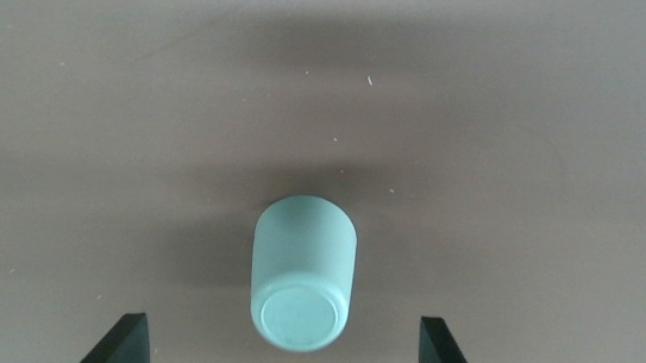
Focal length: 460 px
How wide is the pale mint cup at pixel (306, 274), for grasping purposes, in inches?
Approximately 2.6 inches.
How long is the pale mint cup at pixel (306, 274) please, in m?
Approximately 0.101 metres.
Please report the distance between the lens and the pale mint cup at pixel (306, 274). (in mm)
Approximately 262 millimetres.
